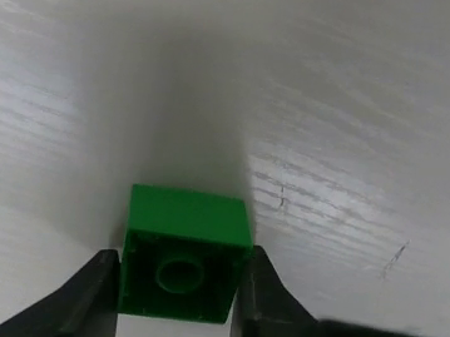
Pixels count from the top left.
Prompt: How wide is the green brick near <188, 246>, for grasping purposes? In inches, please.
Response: 1.2

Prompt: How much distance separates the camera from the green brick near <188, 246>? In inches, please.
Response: 5.1

